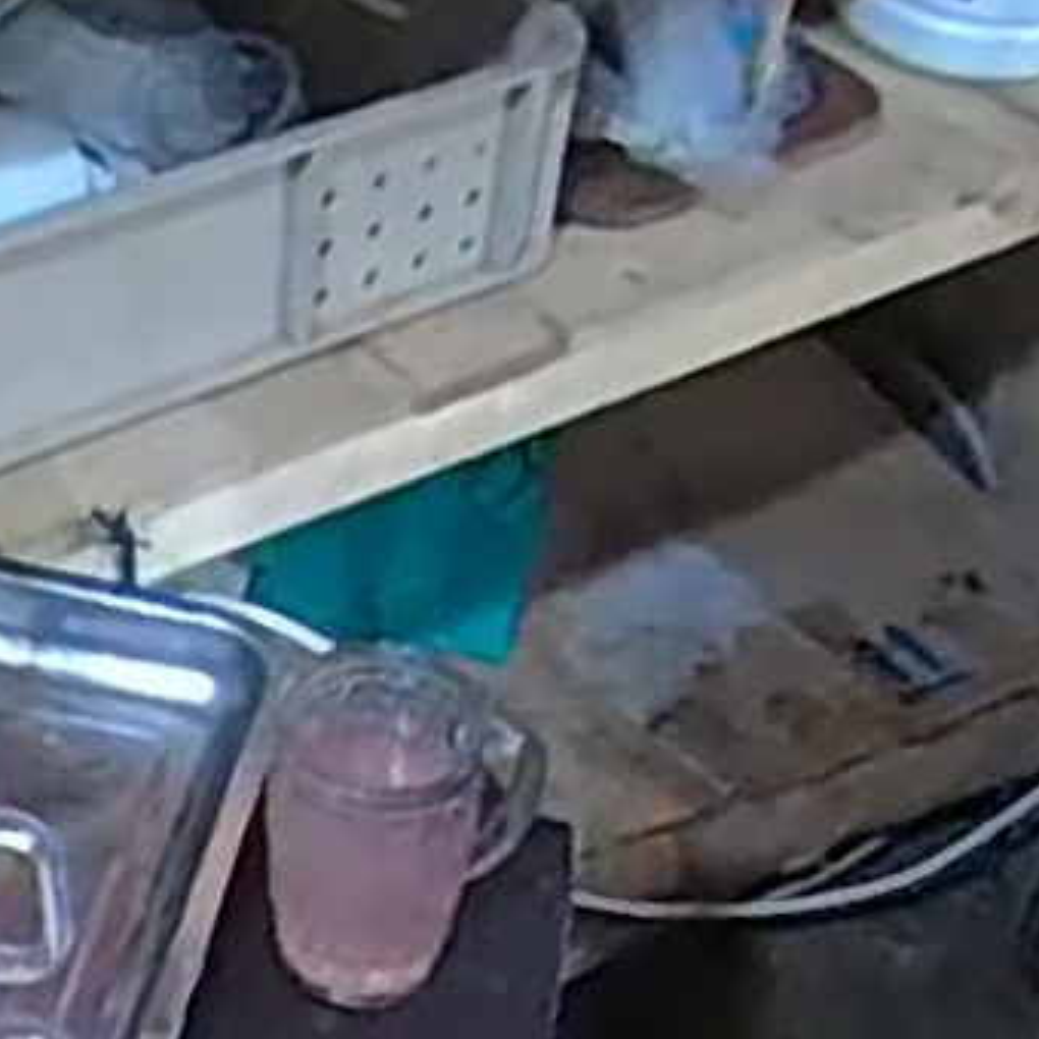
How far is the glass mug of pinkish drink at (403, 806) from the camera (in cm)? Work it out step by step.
Endpoints: (383, 646), (383, 1008)
True size ~ 13.3 cm
Size in the image = 1008 - 646 = 362 px
Focal length ~ 2260 px
Distance from the camera = focal length * true size / size in the image = 2260 * 13.3 / 362 = 83.0 cm
